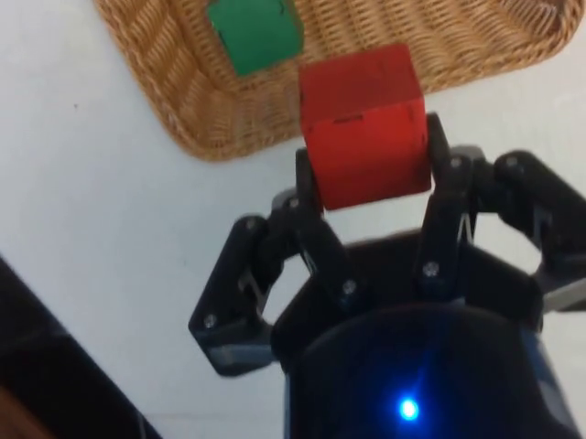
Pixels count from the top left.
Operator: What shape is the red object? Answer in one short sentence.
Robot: The red object is shaped like a cube.
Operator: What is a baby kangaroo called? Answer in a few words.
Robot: A joey
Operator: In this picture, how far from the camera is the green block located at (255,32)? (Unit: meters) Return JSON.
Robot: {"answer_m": 0.370}
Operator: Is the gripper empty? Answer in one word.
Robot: No
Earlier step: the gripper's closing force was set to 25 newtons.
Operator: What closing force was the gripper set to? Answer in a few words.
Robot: 25 newtons
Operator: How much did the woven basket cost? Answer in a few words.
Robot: Can't tell from the photo.
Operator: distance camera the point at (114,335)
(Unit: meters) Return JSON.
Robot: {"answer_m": 0.657}
